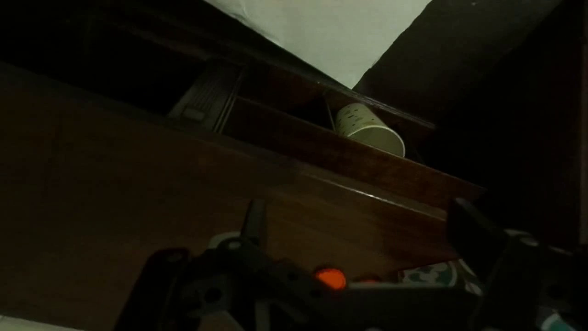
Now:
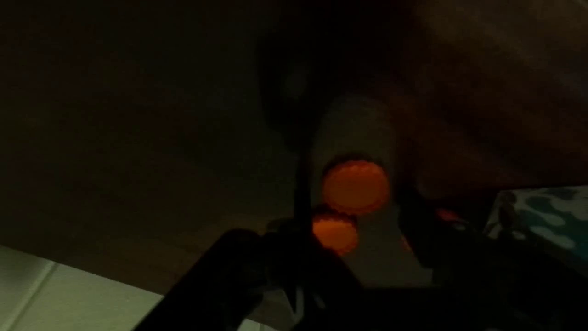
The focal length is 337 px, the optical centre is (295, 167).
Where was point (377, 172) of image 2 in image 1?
[338, 273]
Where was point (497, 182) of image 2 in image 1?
[397, 268]
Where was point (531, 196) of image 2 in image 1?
[411, 273]
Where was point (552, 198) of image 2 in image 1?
[422, 274]
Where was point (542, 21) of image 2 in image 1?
[385, 211]
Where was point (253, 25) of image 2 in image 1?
[271, 227]
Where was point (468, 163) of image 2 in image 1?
[380, 262]
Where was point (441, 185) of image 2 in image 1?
[371, 273]
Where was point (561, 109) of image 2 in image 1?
[409, 237]
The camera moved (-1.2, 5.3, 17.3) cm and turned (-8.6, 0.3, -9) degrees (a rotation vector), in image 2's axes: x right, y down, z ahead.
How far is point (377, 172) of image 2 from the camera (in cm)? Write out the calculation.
Match in image 1: (338, 273)
Lens distortion: small
With the camera's turn undone = (338, 273) rotated by (8.6, -0.3, 9) degrees = (322, 225)
Parallax in x = 322 - 377 = -55 px
Pixels from centre = 322 - 295 = 27 px
Depth = (focal length * move right - pixels from centre * move ahead) / parallax = (337 * (-1.2) - 27 * 17.3) / (-55) = (-404.4 - 467.1) / (-55) = -871.5 / (-55) = 15.8 cm
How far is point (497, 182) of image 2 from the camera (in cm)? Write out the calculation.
Match in image 1: (397, 268)
Lens distortion: small
With the camera's turn undone = (397, 268) rotated by (8.6, -0.3, 9) degrees = (379, 229)
Parallax in x = 379 - 497 = -118 px
Pixels from centre = 379 - 295 = 84 px
Depth = (focal length * move right - pixels from centre * move ahead) / parallax = (337 * (-1.2) - 84 * 17.3) / (-118) = (-404.4 - 1453.2) / (-118) = -1857.6 / (-118) = 15.7 cm
